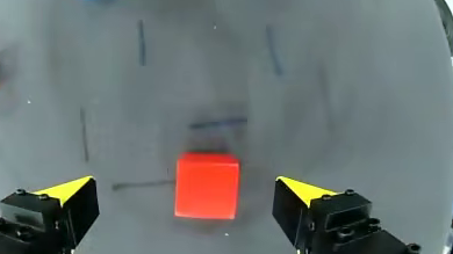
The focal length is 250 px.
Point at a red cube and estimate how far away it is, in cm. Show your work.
Location: (206, 195)
Opposite edges: (175, 184), (237, 187)
Apparent size = √((237 - 175)² + (187 - 184)²) = 62 px
True size ≈ 3.0 cm
Distance = focal length × true size / apparent size = 250 × 3.0 / 62 = 12.1 cm
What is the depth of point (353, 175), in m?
0.137
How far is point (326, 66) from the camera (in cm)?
14.7
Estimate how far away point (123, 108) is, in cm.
15.1
